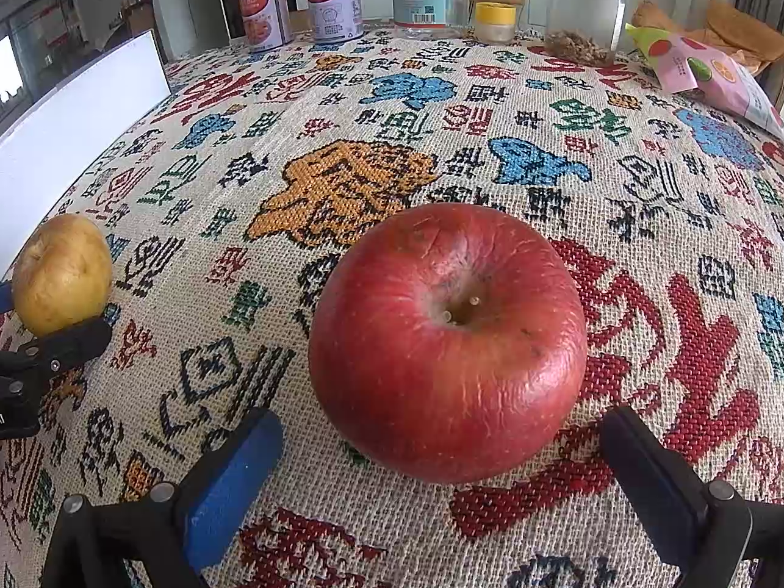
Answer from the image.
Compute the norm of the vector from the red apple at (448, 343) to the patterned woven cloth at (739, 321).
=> 14.1 cm
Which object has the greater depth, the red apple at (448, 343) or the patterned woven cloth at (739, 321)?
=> the patterned woven cloth
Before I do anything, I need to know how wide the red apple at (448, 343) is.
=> 6.1 cm
